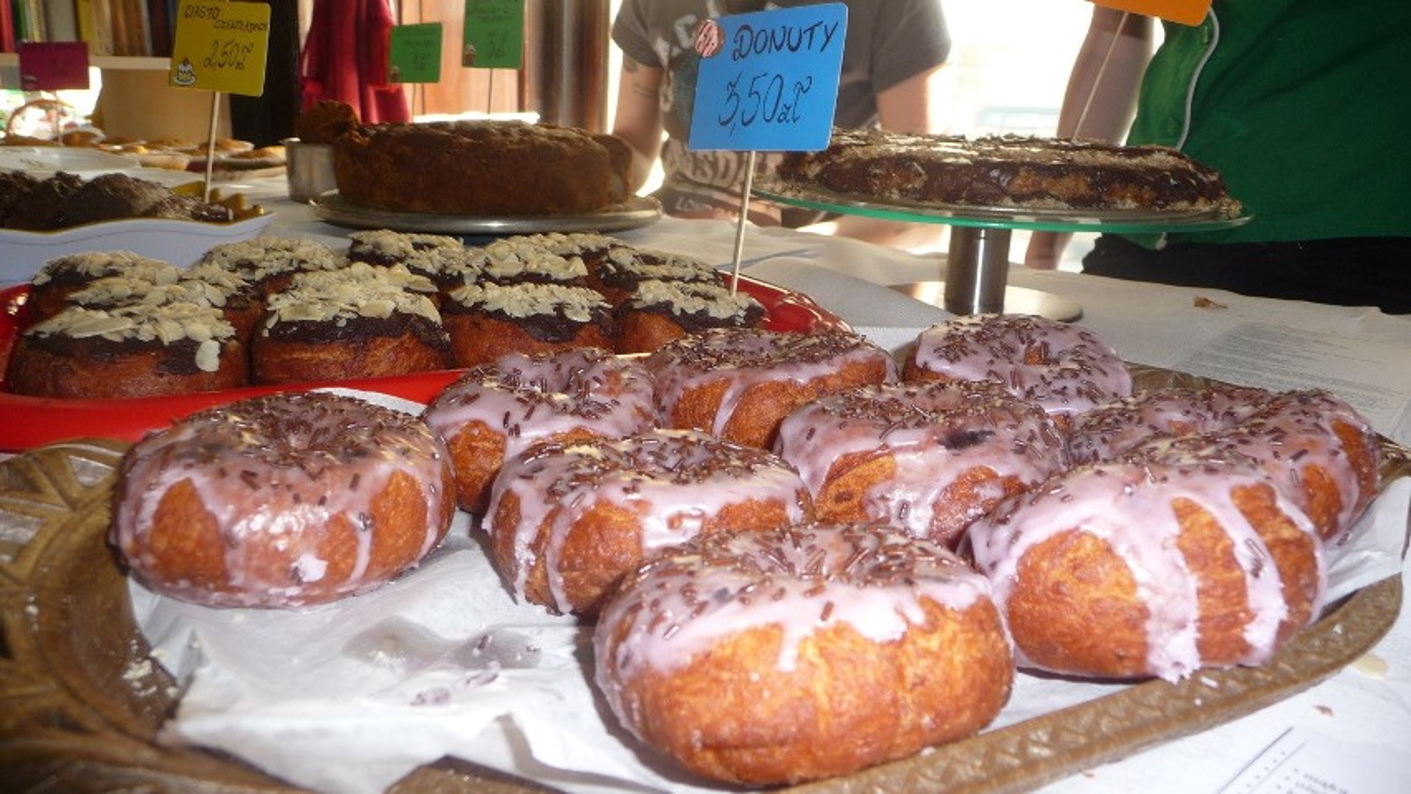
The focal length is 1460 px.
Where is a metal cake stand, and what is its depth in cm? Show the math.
Position in the image: (989, 242)
Endpoints: (751, 193), (1242, 222)
Size in the image = sqrt((1242 - 751)^2 + (222 - 193)^2) = 492 px
Actual size ≈ 28.6 cm
Distance = focal length * actual size / size in the image = 1460 * 28.6 / 492 = 84.9 cm
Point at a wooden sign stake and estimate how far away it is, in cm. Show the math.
Position in the image: (211, 145)
Endpoints: (206, 201), (216, 91)
Size in the image = sqrt((216 - 206)^2 + (201 - 91)^2) = 110 px
Actual size ≈ 6.7 cm
Distance = focal length * actual size / size in the image = 1460 * 6.7 / 110 = 88.9 cm
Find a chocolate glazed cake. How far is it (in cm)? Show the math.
Position in the image: (1007, 173)
Endpoints: (782, 163), (1223, 183)
Size in the image = sqrt((1223 - 782)^2 + (183 - 163)^2) = 441 px
Actual size ≈ 23.4 cm
Distance = focal length * actual size / size in the image = 1460 * 23.4 / 441 = 77.5 cm
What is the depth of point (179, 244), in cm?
79.7
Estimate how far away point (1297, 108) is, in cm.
93.2
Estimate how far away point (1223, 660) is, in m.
0.428
